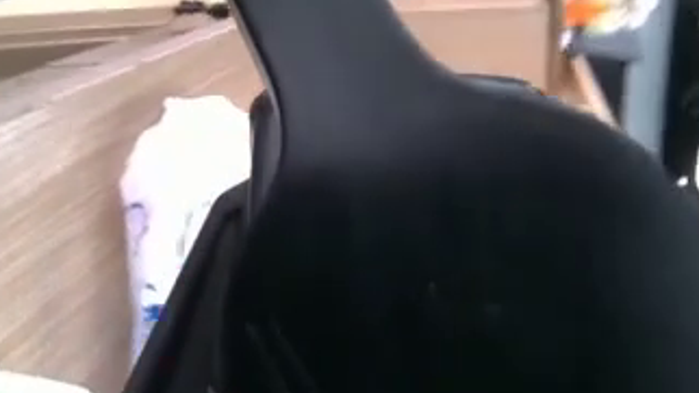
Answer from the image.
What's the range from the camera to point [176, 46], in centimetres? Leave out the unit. 47.4
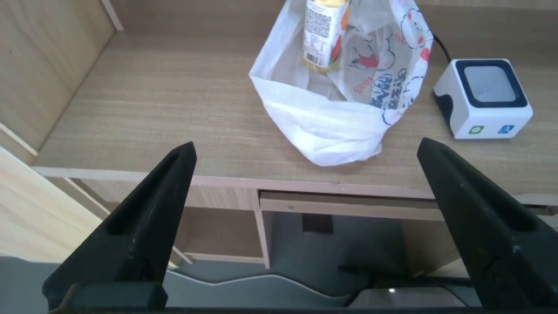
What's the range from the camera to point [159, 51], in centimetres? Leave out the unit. 54.0
